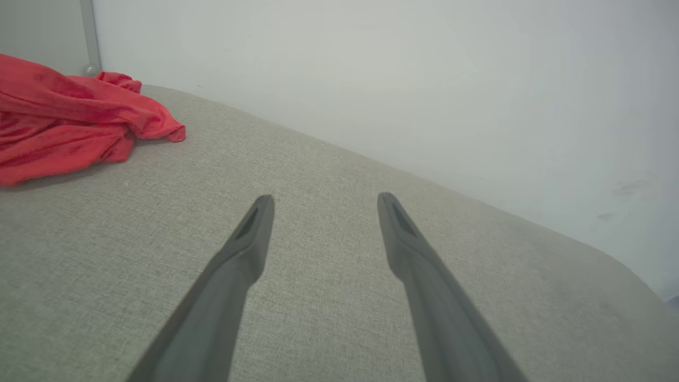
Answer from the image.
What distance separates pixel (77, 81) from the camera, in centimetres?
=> 24.4 cm.
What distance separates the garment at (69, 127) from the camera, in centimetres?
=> 22.5 cm.
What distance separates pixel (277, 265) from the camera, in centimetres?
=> 23.5 cm.
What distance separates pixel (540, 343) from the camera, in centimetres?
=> 26.3 cm.
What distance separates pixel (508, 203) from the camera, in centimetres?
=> 70.2 cm.
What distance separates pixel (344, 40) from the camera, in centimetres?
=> 54.3 cm.
